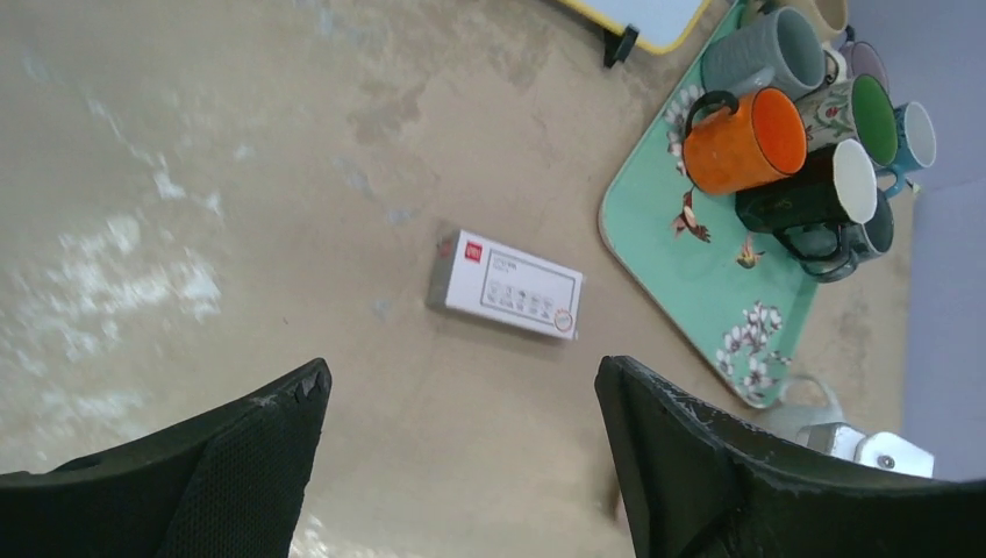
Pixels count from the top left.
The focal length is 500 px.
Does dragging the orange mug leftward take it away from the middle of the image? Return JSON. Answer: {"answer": "no"}
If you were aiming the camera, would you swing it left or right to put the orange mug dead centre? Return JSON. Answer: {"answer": "right"}
